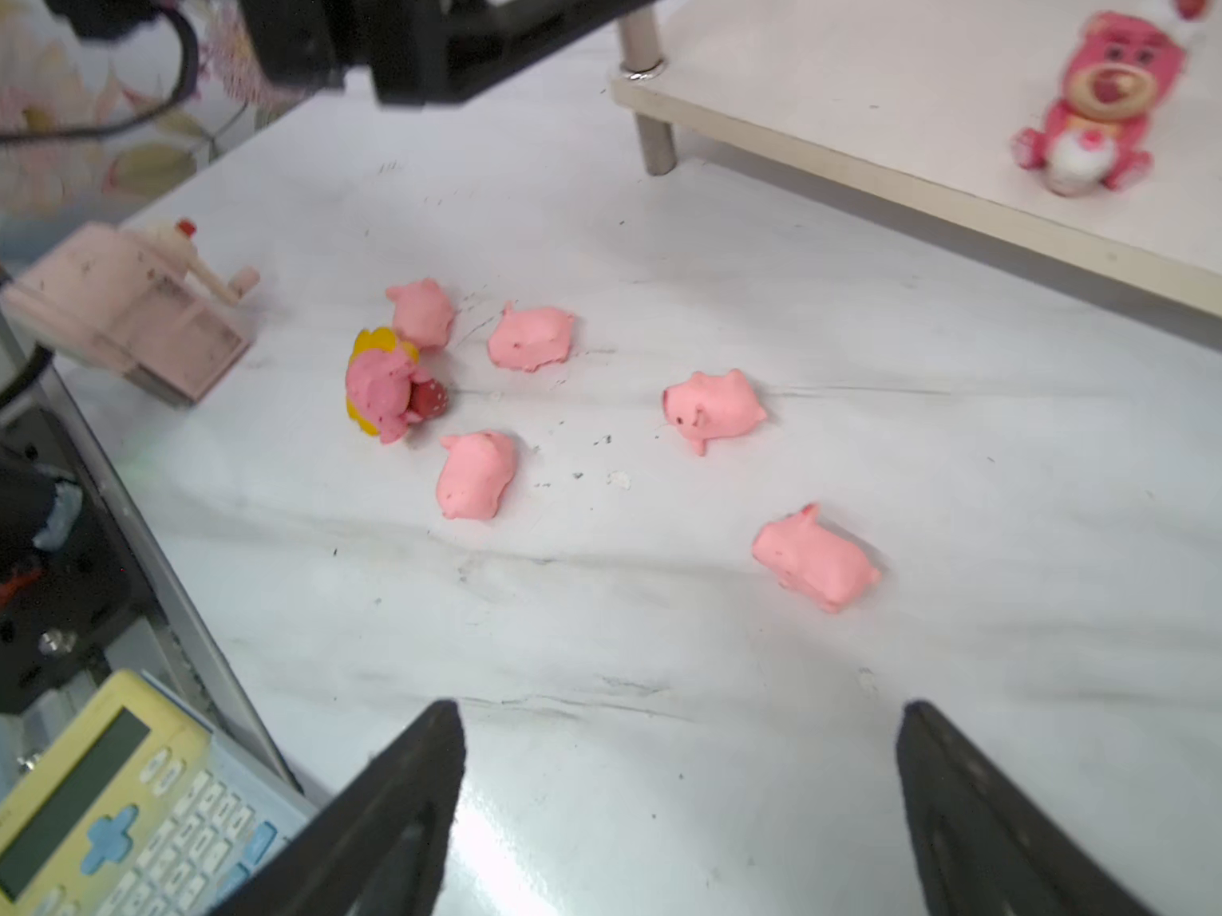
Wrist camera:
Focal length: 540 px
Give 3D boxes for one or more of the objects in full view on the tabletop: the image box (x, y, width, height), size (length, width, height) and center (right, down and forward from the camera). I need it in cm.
pink plastic toy: [662, 369, 106, 87], [4.4, 2.4, 3.0], [5.1, -2.0, 26.0] cm
pink plastic toy: [436, 431, 80, 89], [3.7, 3.1, 2.6], [-6.3, 1.1, 27.9] cm
pink and yellow figurine: [346, 327, 102, 117], [6.0, 4.5, 4.2], [-12.3, -3.8, 31.3] cm
pink plastic toy: [488, 304, 86, 68], [4.5, 2.3, 2.9], [-4.2, -6.1, 30.9] cm

